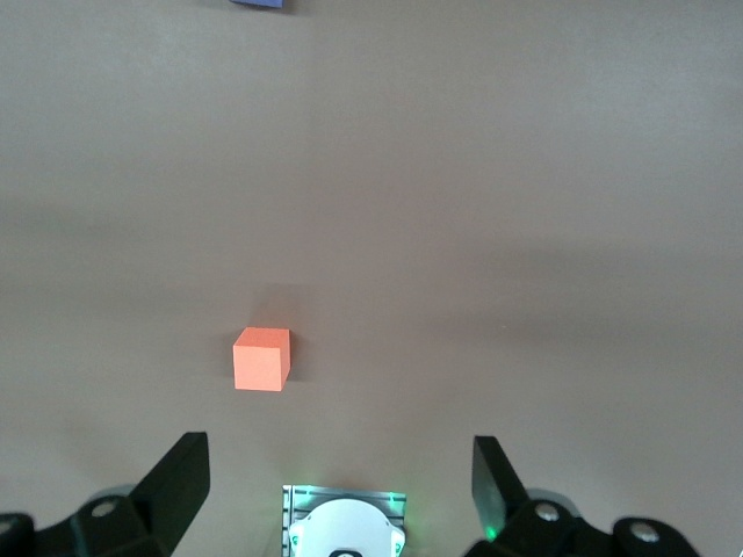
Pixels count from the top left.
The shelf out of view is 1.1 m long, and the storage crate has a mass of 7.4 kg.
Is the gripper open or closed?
The gripper is open.
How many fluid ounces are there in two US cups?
16 US fluid ounces
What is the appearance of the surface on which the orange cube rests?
The orange cube rests on a plain, greyish surface.
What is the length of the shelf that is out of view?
The shelf is 1.1 m long.
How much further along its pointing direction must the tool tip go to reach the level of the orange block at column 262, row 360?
~40.1 cm
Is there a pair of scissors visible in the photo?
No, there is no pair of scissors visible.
